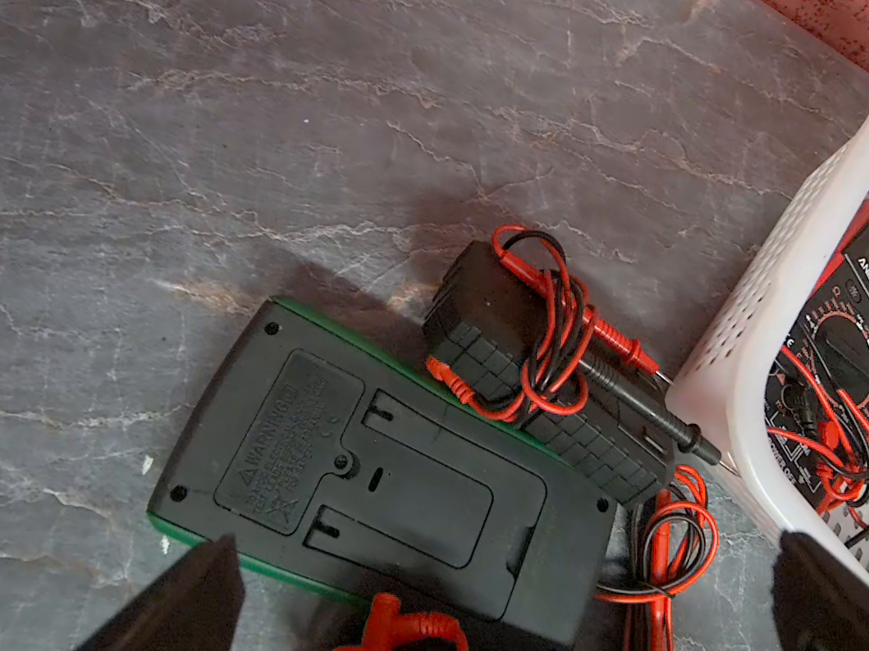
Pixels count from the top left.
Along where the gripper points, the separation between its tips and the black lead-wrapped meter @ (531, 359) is ten centimetres.
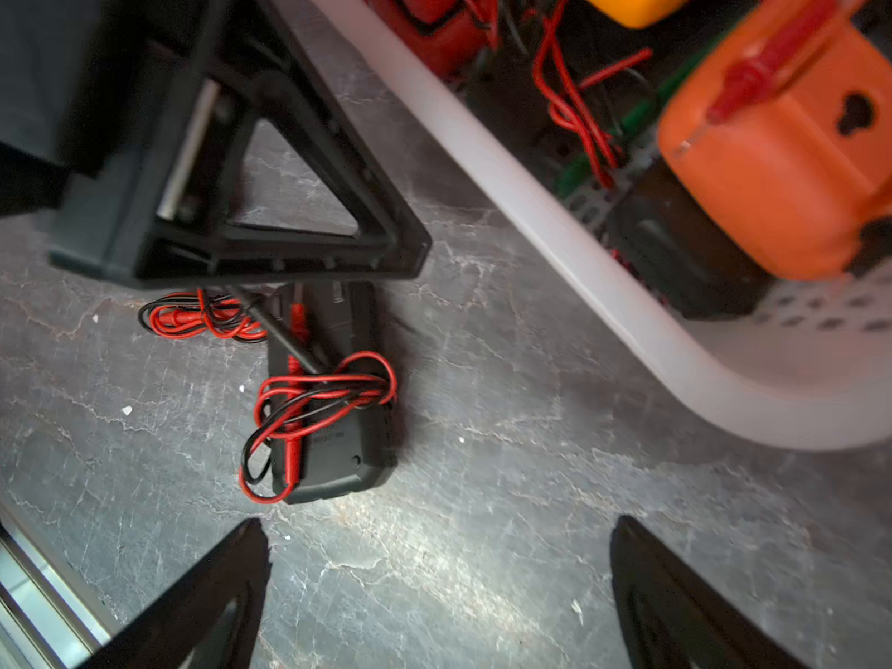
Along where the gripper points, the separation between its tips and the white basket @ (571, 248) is five centimetres.
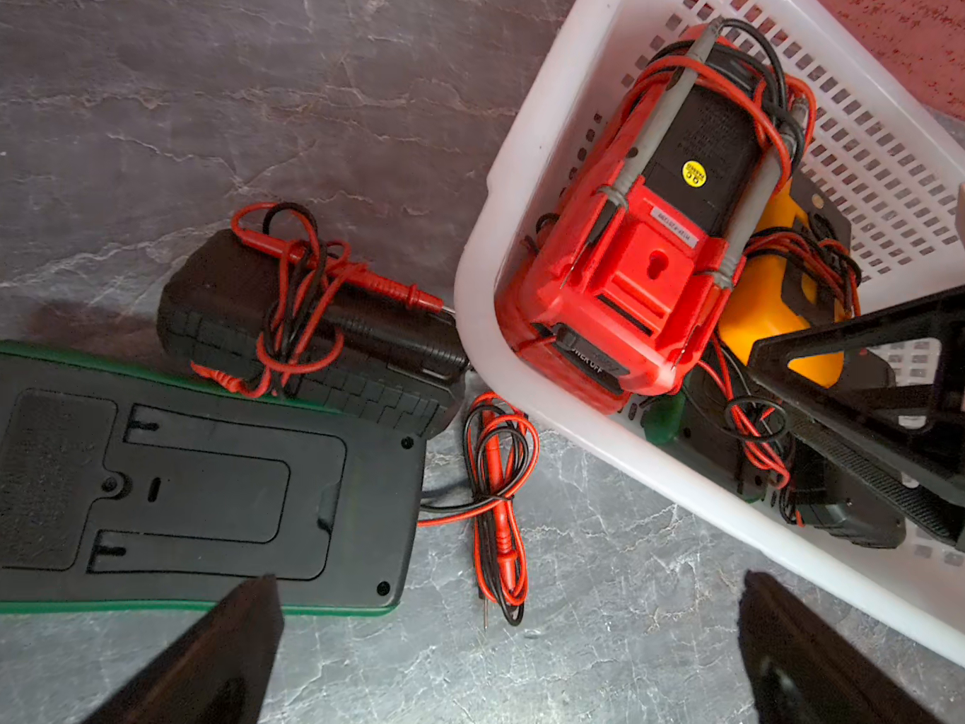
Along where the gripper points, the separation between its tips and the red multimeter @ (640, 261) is thirteen centimetres.
